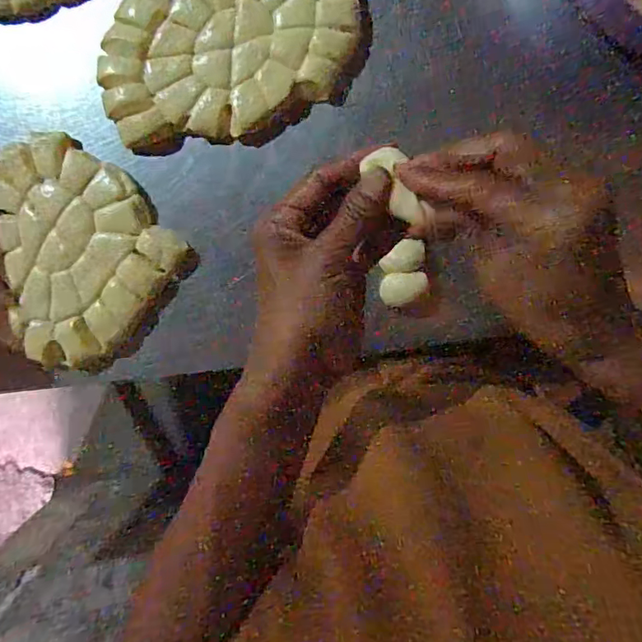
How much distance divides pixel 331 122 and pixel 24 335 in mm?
359

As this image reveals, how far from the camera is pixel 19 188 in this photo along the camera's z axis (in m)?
0.478

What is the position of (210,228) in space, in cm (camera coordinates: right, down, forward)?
(-10.8, -9.1, 49.2)

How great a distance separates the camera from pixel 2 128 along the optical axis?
1.571ft

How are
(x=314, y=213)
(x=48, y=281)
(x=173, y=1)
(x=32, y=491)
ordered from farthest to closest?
(x=32, y=491), (x=48, y=281), (x=173, y=1), (x=314, y=213)

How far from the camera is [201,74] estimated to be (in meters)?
0.457

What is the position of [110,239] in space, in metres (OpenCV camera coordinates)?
(-0.200, -0.079, 0.483)

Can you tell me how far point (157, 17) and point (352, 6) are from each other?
18.1 cm

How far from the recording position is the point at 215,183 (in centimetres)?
48.4

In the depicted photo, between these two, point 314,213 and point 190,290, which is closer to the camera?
point 314,213

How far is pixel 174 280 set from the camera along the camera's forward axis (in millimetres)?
500

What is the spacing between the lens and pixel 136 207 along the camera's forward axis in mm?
480

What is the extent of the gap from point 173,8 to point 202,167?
0.484 ft

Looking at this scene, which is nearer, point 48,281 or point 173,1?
point 173,1

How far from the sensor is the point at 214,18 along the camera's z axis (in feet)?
1.465

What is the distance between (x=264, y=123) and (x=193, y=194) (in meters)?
0.096

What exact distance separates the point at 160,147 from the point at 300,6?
0.184 metres

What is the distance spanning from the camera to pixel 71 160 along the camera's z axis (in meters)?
0.477

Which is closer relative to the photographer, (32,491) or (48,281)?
(48,281)

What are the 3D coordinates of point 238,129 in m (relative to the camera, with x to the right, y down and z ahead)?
(-0.079, -0.182, 0.469)

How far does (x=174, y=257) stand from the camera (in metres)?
0.491

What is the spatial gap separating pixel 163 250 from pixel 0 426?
1.340 metres

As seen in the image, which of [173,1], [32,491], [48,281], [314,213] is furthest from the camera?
[32,491]
